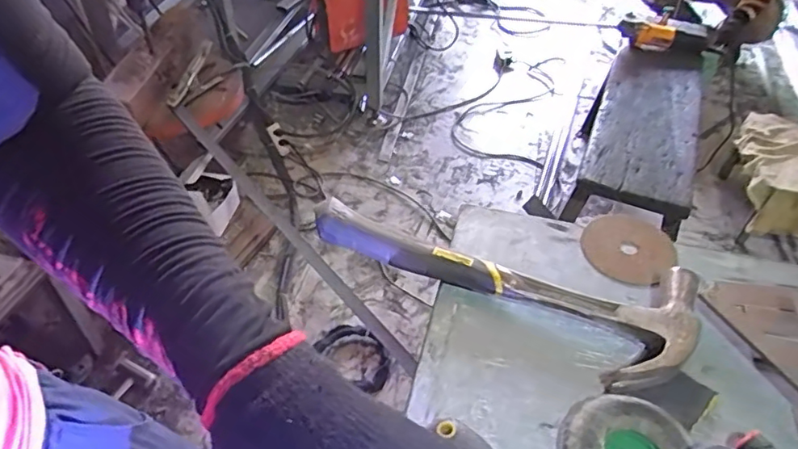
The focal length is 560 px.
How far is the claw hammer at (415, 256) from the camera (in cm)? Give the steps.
Edges: (325, 241), (697, 318)
Physical span across the view ≈ 31.9 cm
Span in pixels = √((697 - 325)² + (318 - 241)²) = 380 px
Distance from the camera = focal length × physical span / span in pixels = 560 × 31.9 / 380 = 47.0 cm
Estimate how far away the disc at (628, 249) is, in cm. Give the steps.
Edges: (581, 249), (675, 249)
Physical span across the view ≈ 8.6 cm
Span in pixels = 675 - 581 = 94 px
Distance from the camera = focal length × physical span / span in pixels = 560 × 8.6 / 94 = 51.2 cm
